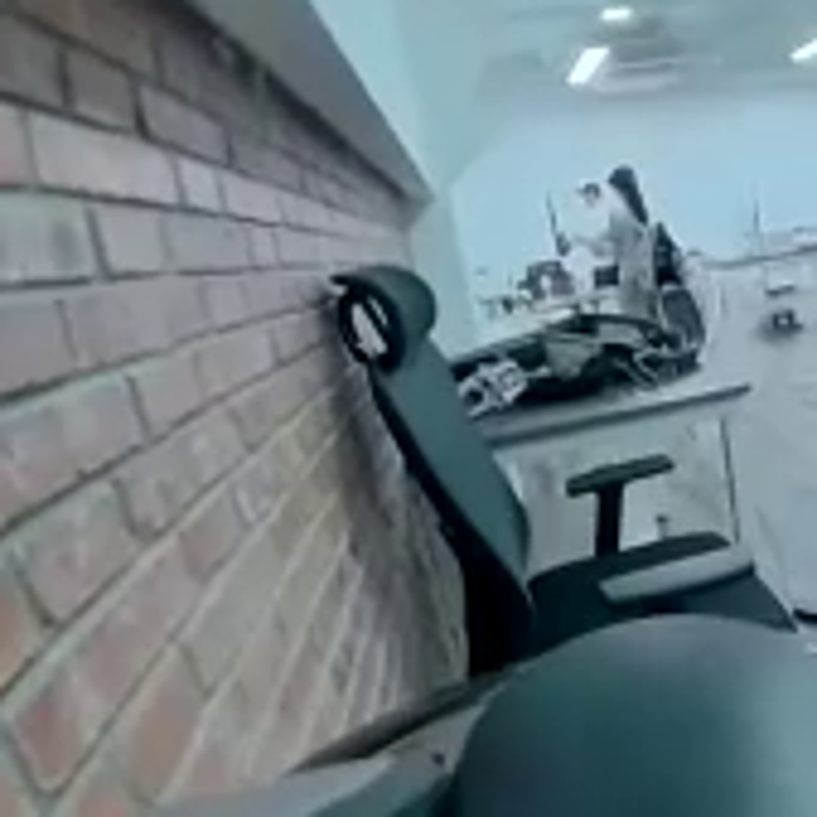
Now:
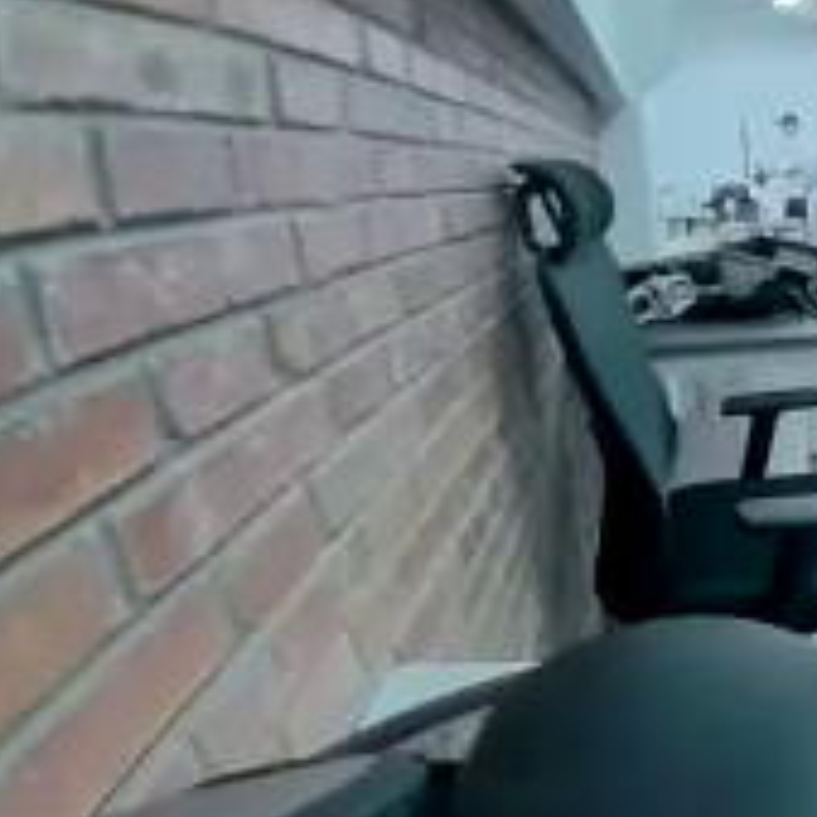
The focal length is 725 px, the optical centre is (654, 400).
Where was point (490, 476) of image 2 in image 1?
[350, 597]
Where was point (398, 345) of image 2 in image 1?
[244, 484]
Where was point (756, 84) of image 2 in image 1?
[556, 157]
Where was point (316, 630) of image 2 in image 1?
[214, 791]
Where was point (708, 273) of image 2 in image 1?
[534, 356]
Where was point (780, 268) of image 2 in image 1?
[604, 343]
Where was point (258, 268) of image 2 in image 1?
[103, 432]
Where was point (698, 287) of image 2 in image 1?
[527, 372]
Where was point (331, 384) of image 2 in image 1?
[186, 537]
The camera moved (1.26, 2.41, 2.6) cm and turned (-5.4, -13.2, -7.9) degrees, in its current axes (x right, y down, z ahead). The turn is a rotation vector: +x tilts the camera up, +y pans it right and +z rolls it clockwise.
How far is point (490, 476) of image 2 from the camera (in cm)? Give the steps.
Same point in image 1: (350, 597)
Lens distortion: too large to triangulate
Depth: about 94.7 cm
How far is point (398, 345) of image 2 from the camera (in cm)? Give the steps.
Same point in image 1: (244, 484)
Lens distortion: too large to triangulate
Depth: about 66.8 cm
